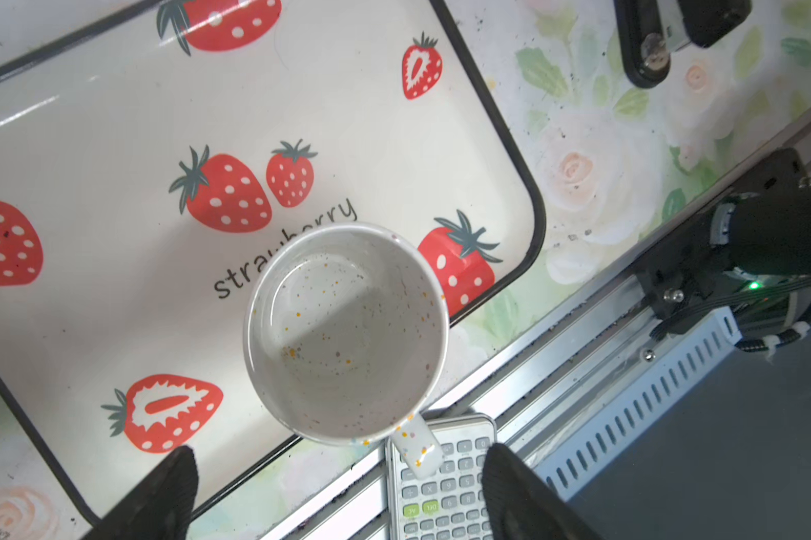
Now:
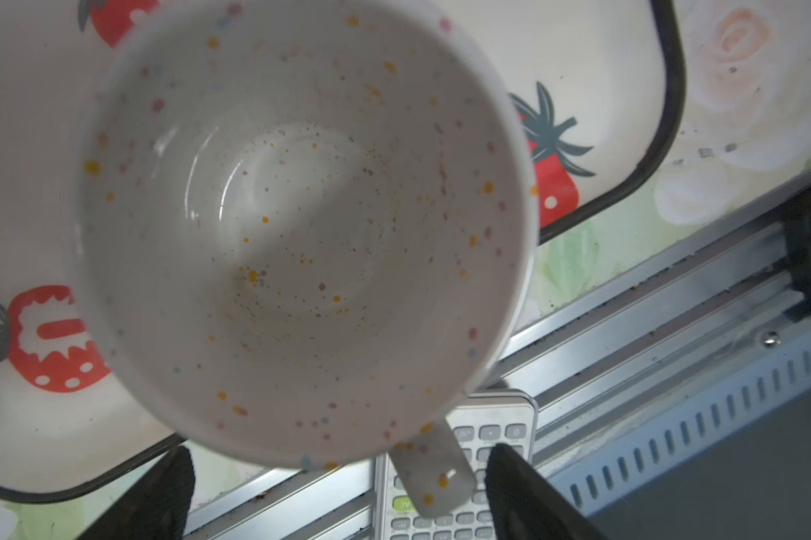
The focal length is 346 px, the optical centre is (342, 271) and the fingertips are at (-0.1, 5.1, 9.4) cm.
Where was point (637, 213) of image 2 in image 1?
[538, 280]
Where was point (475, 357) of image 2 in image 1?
[430, 378]
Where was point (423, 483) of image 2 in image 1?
[414, 454]
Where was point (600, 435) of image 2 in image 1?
[548, 443]
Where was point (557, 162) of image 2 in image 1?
[478, 255]
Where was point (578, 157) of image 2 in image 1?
[491, 251]
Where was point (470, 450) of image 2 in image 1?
[452, 462]
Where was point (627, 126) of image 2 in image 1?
[517, 228]
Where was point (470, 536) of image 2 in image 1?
[464, 533]
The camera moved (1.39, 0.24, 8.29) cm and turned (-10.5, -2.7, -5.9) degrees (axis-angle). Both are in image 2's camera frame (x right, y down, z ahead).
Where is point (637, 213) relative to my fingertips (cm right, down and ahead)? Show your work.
Same point in image 1: (538, 280)
Lens distortion: small
Without the rotation = (538, 280) rotated by (10.5, 2.7, 5.9) degrees = (563, 237)
Parallax in x = 563 - 637 = -74 px
Pixels from centre = 563 - 342 = 221 px
Depth = (focal length * move right - pixels from centre * move ahead) / parallax = (346 * 1.39 - 221 * 8.29) / (-74) = (480.94 - 1832.09) / (-74) = -1351.15 / (-74) = 18.3 cm
Right of the camera: about 15.7 cm
Down from the camera: about -2.8 cm
Offset = (right, down, depth) - fingertips = (15.7, -2.8, 18.3) - (-0.1, 5.1, 9.4) = (15.8, -7.9, 8.9) cm
If I closed now, would that point be between the fingertips? no
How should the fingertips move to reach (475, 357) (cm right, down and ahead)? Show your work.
Same point in image 1: (430, 378)
Lens distortion: small
Without the rotation = (430, 378) rotated by (10.5, 2.7, 5.9) degrees = (436, 321)
Parallax in x = 436 - 475 = -39 px
Pixels from centre = 436 - 342 = 94 px
Depth = (focal length * move right - pixels from centre * move ahead) / parallax = (346 * 1.39 - 94 * 8.29) / (-39) = (480.94 - 779.26) / (-39) = -298.32 / (-39) = 7.6 cm
Right of the camera = (x - centre x) * depth / focal length = (475 - 342) * 7.6 / 346 = 2.9 cm
Down from the camera = (y - centre y) * depth / focal length = (357 - 271) * 7.6 / 346 = 1.9 cm
Offset = (right, down, depth) - fingertips = (2.9, 1.9, 7.6) - (-0.1, 5.1, 9.4) = (3.0, -3.2, -1.8) cm
If I closed now, would that point be between the fingertips? no
